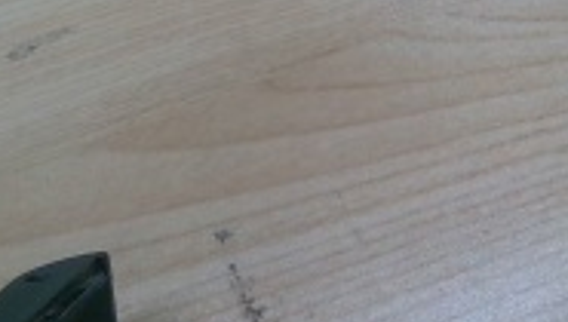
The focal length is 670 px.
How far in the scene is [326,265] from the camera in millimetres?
106

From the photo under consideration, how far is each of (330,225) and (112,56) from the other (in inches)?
2.20

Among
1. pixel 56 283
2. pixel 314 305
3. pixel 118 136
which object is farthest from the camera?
pixel 118 136

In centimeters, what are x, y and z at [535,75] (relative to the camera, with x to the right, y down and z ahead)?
(4.7, -1.6, 12.3)

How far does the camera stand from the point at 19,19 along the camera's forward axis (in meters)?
0.141

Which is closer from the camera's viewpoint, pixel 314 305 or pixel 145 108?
pixel 314 305

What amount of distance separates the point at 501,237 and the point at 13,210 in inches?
3.24

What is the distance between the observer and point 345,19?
5.26 inches

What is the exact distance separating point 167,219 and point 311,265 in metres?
0.026

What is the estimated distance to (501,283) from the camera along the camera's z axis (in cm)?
10.1

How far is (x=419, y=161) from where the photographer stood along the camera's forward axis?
0.115 m

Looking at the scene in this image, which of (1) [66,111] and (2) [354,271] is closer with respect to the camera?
(2) [354,271]

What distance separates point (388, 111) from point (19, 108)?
0.222 feet

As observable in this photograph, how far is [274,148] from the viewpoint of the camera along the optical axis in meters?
0.119

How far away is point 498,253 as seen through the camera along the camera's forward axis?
0.104 m

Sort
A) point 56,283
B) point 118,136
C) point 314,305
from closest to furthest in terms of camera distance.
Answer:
point 56,283 < point 314,305 < point 118,136

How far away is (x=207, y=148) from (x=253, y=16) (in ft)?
0.103

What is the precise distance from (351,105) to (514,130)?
2.9cm

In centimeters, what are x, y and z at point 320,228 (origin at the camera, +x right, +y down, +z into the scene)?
(0.6, 1.1, 11.0)

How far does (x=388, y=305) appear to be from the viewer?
10.1cm

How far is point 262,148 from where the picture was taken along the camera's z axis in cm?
11.9

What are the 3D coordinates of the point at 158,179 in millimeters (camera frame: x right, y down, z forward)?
(-21, 3, 118)

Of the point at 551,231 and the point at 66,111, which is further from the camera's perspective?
the point at 66,111
